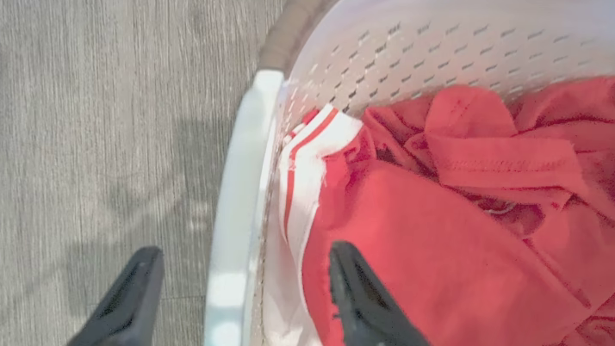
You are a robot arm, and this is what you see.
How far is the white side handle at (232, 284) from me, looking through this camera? Roughly 11.1 centimeters from the viewpoint.
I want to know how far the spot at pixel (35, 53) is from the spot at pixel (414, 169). 25.1 centimeters or so.
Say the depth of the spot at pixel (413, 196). 23.3 centimeters.
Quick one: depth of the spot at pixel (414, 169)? I'd estimate 24.0 centimeters.
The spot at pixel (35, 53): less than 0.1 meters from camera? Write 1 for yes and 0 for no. 0
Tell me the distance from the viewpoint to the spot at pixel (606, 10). 19.2 centimeters, roughly.
